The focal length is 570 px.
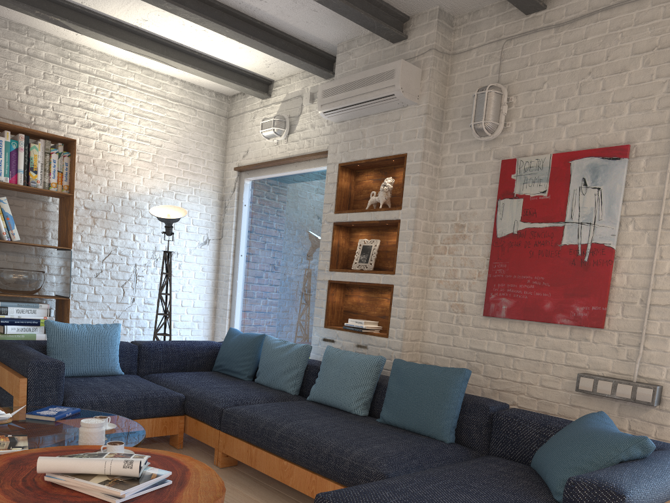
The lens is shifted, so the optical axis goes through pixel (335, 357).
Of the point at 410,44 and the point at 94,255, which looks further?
the point at 94,255

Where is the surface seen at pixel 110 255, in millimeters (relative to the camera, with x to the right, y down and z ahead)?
(-2047, -938, 5210)

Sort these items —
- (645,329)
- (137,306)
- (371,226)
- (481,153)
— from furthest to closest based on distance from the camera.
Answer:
(137,306) > (371,226) > (481,153) > (645,329)

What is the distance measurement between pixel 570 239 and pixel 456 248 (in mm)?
788

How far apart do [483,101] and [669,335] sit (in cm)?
172

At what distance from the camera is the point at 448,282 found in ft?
12.5

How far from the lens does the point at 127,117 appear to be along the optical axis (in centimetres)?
513

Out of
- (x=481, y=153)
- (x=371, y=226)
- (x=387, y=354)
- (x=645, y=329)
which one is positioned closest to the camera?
(x=645, y=329)

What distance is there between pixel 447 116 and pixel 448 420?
2.07 metres

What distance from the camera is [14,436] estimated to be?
8.20ft

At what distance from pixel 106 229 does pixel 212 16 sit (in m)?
2.12

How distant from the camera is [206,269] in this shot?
19.3 feet

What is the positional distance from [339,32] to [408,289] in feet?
6.48

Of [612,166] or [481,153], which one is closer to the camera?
[612,166]

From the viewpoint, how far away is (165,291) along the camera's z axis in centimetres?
561

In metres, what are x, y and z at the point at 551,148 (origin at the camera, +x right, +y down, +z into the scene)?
(1.24, -1.20, 3.27)

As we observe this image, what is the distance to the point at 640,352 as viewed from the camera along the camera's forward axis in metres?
2.90

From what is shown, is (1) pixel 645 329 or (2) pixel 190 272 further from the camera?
(2) pixel 190 272

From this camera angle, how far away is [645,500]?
1883 millimetres

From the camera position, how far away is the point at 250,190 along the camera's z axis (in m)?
5.68

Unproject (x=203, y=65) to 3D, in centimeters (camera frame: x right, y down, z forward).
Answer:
(-111, -247, 482)

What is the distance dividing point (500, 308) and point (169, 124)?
3.74m

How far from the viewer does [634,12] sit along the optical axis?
294cm
